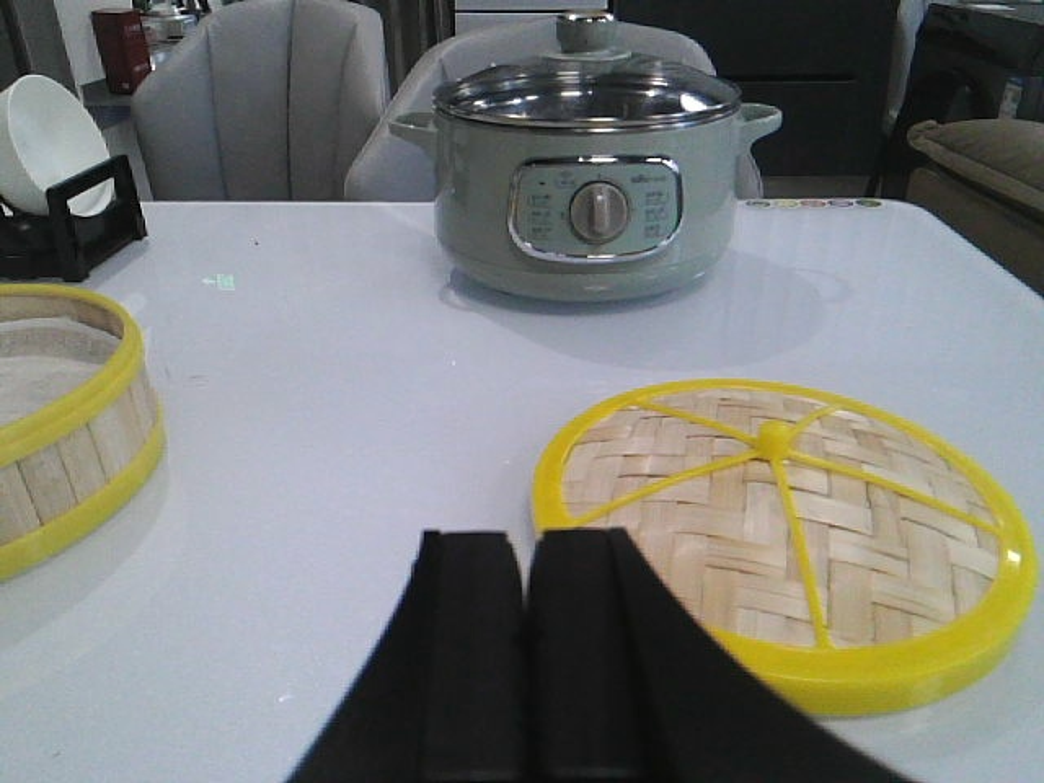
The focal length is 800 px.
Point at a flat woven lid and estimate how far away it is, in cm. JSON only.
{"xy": [783, 529], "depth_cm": 33.2}
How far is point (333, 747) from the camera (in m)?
0.072
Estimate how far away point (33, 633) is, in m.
0.334
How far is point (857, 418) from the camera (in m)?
0.426
